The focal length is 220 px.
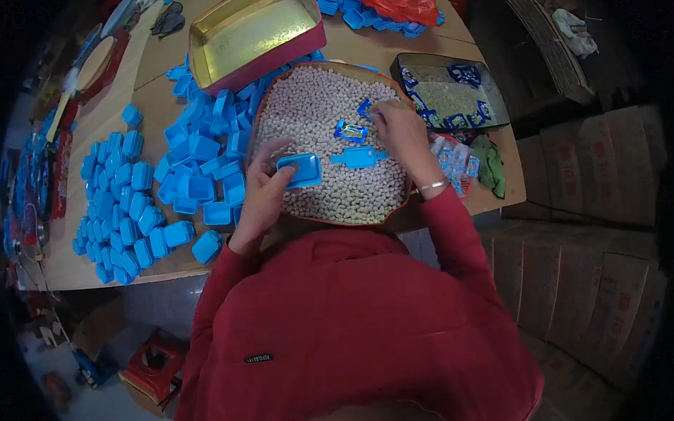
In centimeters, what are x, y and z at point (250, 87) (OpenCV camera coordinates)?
(-15.9, -22.9, 34.3)

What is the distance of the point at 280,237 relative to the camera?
1.329 ft

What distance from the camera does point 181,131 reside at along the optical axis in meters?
0.348

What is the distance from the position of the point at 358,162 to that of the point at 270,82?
226 mm

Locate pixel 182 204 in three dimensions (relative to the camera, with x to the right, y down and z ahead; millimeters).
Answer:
(-320, -15, 380)

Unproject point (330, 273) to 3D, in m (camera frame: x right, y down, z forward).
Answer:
(-0.007, 0.072, 0.247)

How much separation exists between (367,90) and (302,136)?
0.166 metres

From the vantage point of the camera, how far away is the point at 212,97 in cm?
33.3

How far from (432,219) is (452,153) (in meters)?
0.174

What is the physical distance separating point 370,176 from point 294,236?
177 millimetres

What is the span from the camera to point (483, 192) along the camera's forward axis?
1.457ft

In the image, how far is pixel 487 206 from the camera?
449mm

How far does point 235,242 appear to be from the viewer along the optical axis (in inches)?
11.16

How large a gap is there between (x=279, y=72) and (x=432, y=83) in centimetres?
34.8

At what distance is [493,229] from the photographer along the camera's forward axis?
3.401ft

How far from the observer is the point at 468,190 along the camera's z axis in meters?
0.395

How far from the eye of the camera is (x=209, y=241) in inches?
13.74

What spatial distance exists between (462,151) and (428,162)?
162 millimetres
